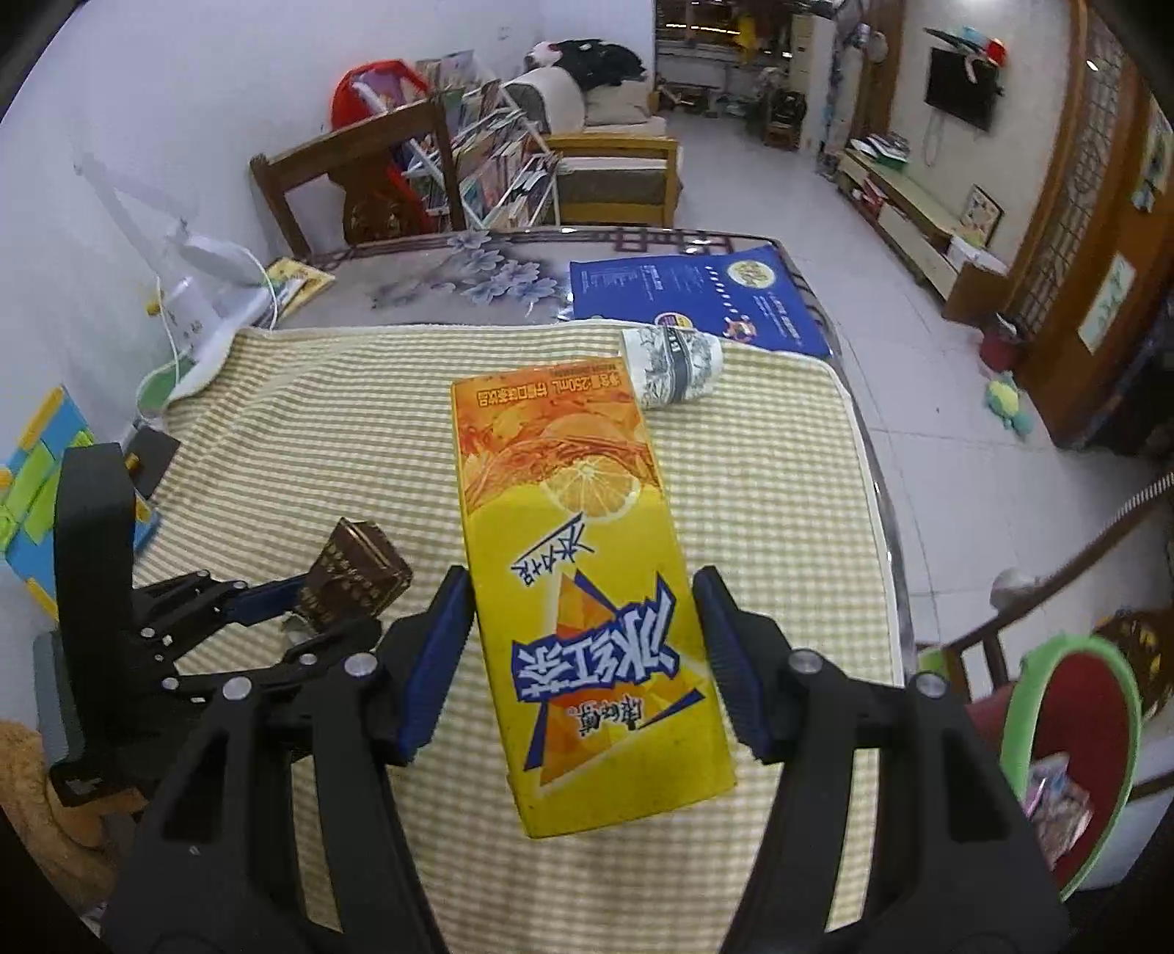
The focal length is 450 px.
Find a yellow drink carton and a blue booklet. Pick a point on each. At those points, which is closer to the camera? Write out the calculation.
Yellow drink carton: at (580, 580), depth ≈ 11.3 cm
Blue booklet: at (698, 294), depth ≈ 44.9 cm
Comparison: 11.3 < 44.9
Closer to the camera: yellow drink carton
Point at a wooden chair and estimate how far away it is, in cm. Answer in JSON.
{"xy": [352, 183], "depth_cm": 68.9}
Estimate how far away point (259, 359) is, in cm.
42.7
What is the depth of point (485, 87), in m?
1.147
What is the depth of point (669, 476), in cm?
32.3
